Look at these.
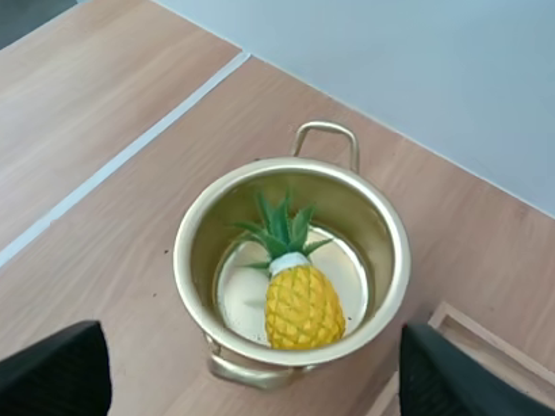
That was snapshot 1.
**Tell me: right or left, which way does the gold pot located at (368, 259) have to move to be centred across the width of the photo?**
Left.

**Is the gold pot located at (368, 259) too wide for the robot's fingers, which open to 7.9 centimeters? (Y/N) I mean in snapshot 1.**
Y.

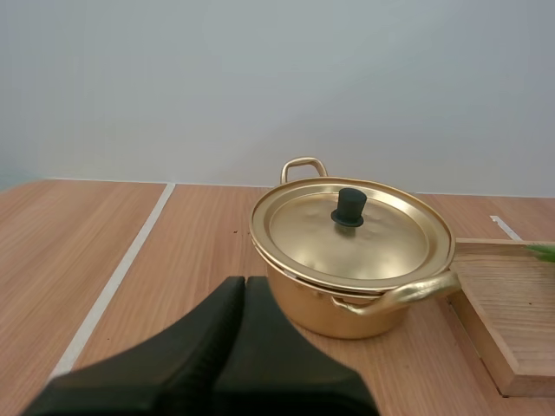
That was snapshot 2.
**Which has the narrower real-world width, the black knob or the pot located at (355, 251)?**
The black knob.

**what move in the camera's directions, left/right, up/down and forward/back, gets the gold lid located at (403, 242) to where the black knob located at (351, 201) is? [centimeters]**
Left by 4 centimeters / up by 3 centimeters / forward by 0 centimeters.

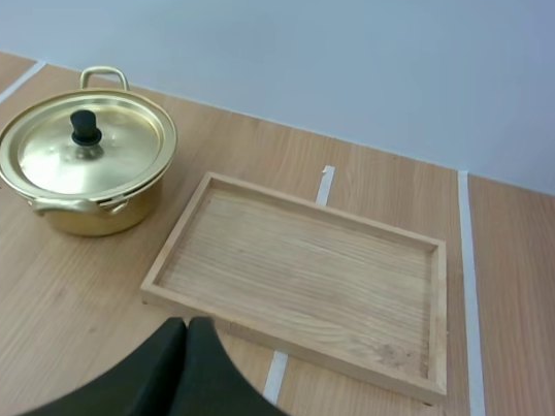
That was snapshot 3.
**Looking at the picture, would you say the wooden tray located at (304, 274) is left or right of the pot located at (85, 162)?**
Right.

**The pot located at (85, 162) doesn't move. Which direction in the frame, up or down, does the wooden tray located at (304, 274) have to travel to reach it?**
Up.

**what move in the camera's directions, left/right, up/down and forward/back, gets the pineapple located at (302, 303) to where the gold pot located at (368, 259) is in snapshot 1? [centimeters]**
Right by 5 centimeters / up by 2 centimeters / forward by 6 centimeters.

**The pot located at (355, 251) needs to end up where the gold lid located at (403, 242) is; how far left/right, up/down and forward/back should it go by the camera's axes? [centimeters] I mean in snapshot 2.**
Right by 4 centimeters / up by 0 centimeters / forward by 1 centimeter.

